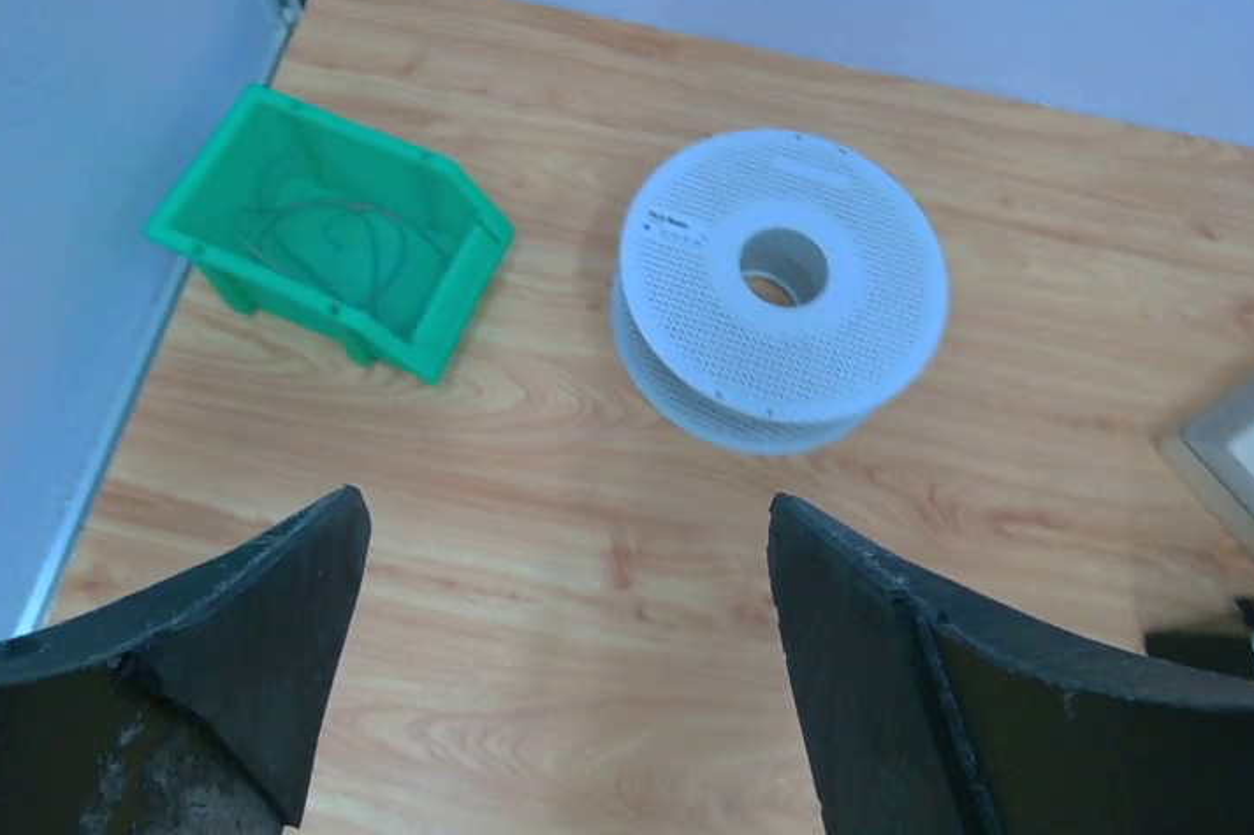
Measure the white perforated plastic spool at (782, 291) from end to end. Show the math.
Actual span ≈ 20.0 cm
Edges: (614, 291), (947, 291)
Apparent span = 947 - 614 = 333 px
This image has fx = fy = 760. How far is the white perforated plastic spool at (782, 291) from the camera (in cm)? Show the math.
Distance = focal length · actual span / apparent span = 760 · 20.0 / 333 = 45.6 cm
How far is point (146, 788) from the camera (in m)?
0.07
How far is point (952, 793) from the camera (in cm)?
7.7
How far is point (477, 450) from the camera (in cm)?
47.9
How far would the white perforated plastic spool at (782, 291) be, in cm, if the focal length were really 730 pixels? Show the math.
Distance = focal length · actual span / apparent span = 730 · 20.0 / 333 = 43.8 cm
